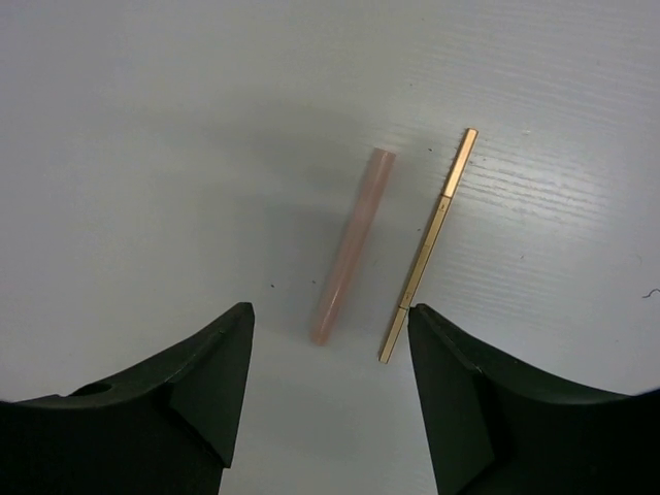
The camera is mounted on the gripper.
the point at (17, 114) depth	28 centimetres.
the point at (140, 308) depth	29 centimetres.
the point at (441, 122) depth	23 centimetres.
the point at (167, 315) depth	29 centimetres.
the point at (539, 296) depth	24 centimetres.
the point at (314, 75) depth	24 centimetres.
